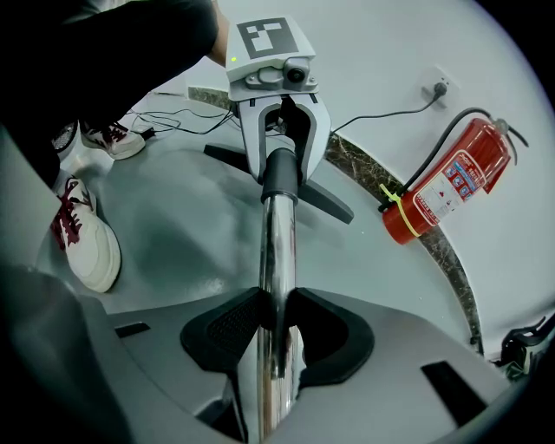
Q: From where this photo was taken, how far away is point (175, 244)?
A: It's about 18.4 centimeters away.
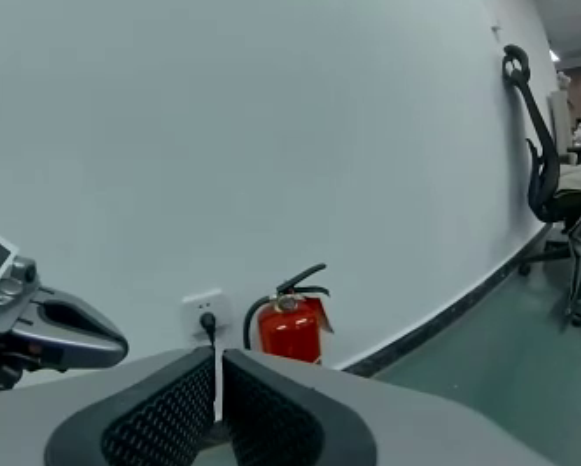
Q: From where this photo was taken, how far away is point (436, 328)?
A: It's about 100.9 centimeters away.
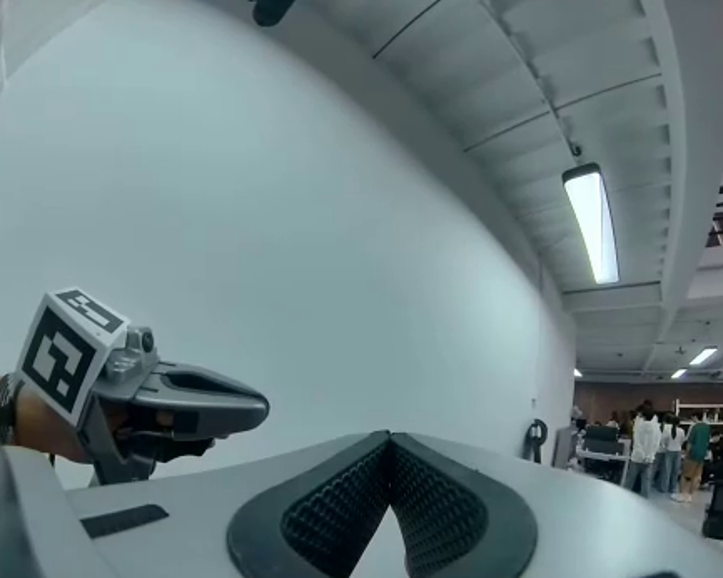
Q: From where this photo was taken, how far away is point (308, 86)?
A: It's about 75.8 centimeters away.
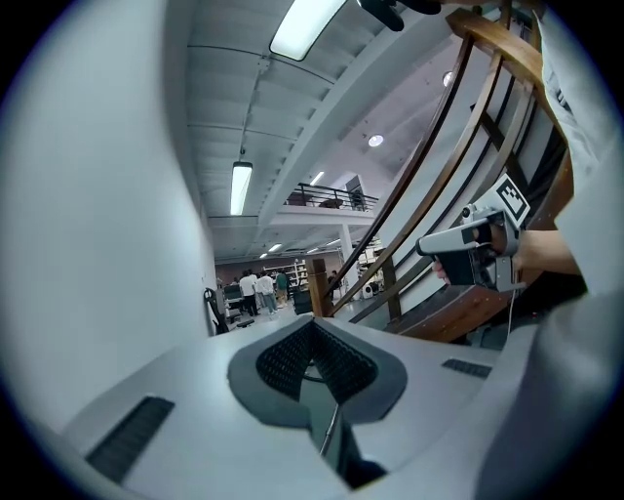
Q: From where this photo was taken, how far away is point (425, 184)?
A: It's about 173.1 centimeters away.
